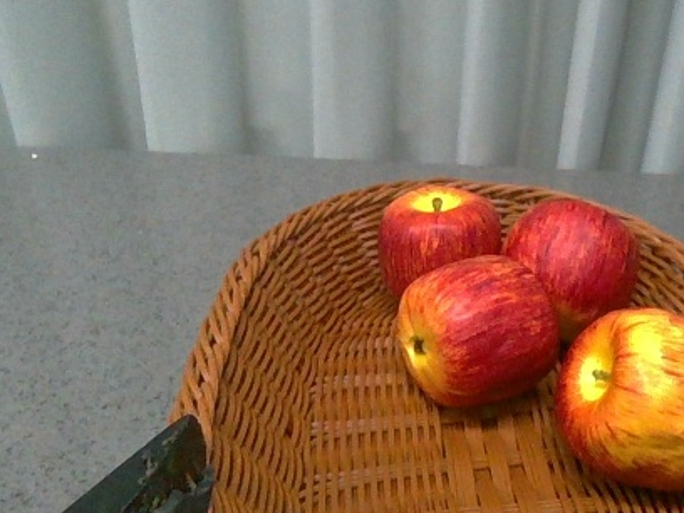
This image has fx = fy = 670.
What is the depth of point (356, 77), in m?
0.614
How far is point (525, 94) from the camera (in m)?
0.641
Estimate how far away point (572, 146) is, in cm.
64.5
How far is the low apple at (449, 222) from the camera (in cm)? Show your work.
Real size ≈ 6.5 cm
Edge pixels: (380, 253), (492, 204)
Size in pixels = √((492 − 380)² + (253 − 204)²) = 122 px
Depth = focal length × real size ÷ size in pixels = 670 × 6.5 ÷ 122 = 35.7 cm
